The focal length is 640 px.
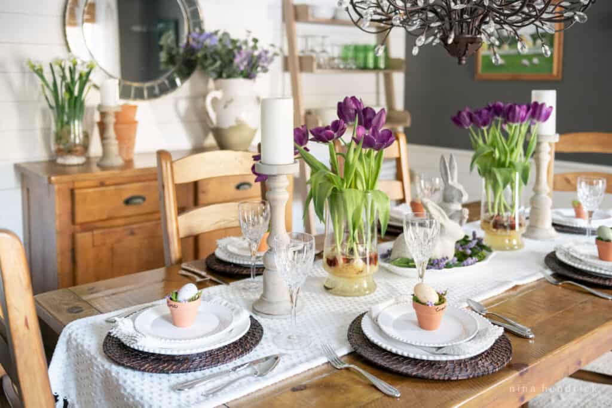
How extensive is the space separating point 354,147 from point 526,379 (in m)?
0.58

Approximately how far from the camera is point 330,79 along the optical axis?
3.90m

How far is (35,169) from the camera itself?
8.82 feet

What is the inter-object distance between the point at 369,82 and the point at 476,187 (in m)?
0.96

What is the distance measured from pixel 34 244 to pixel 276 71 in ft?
5.27

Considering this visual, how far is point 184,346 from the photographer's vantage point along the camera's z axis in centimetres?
109

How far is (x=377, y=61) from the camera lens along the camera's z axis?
3.87 m

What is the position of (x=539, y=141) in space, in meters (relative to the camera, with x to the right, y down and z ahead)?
(0.69, -0.19, 1.89)

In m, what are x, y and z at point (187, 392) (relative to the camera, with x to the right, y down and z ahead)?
(-0.18, 0.29, 0.98)

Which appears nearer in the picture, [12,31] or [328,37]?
[12,31]

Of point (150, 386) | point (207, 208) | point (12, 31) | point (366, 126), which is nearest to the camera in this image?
point (150, 386)

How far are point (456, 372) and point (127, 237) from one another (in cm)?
201

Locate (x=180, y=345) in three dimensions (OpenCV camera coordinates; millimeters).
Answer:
(-216, 243, 1096)

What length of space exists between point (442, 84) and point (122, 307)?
3170 mm

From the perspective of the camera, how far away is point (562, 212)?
2.12 metres

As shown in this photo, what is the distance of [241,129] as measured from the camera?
3.12 metres

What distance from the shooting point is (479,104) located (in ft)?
12.8

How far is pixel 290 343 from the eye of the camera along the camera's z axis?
3.82ft

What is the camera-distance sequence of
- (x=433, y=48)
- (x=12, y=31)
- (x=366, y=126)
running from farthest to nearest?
1. (x=433, y=48)
2. (x=12, y=31)
3. (x=366, y=126)

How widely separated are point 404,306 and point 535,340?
0.81 feet

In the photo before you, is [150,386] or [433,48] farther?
[433,48]

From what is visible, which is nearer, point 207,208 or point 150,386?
point 150,386

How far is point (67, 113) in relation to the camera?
276 cm
